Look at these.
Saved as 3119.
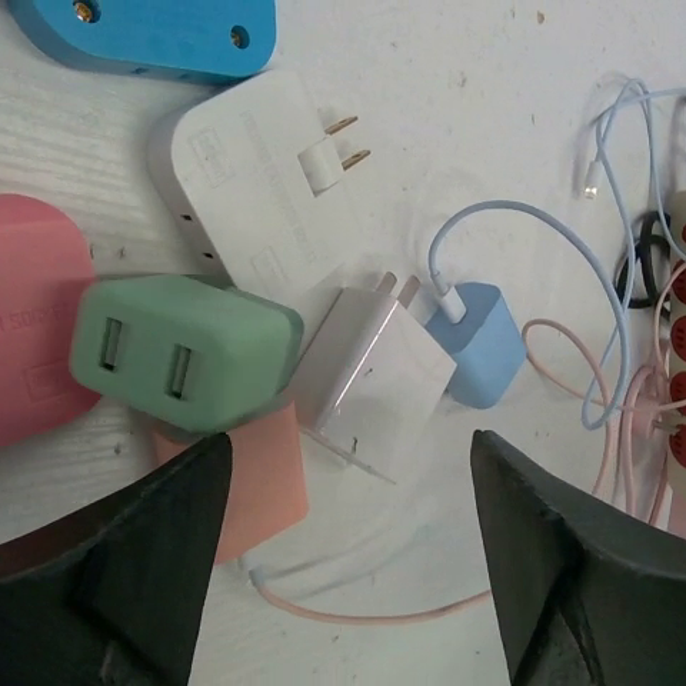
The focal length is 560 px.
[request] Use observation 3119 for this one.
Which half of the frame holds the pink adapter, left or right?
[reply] left
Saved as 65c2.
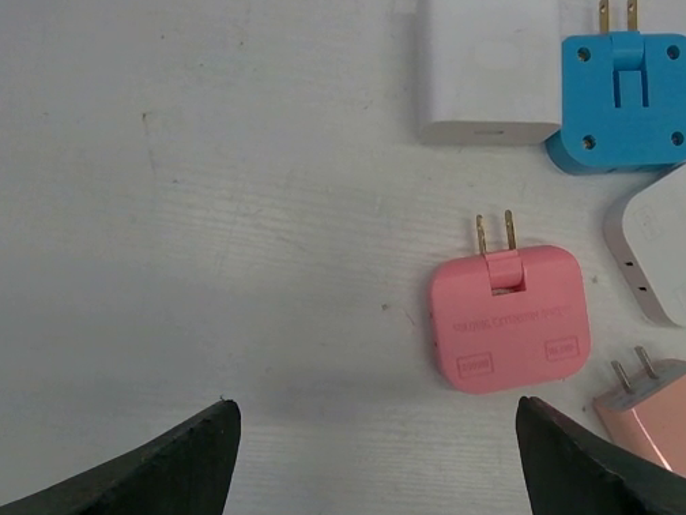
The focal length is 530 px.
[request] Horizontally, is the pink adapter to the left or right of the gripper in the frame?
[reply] right
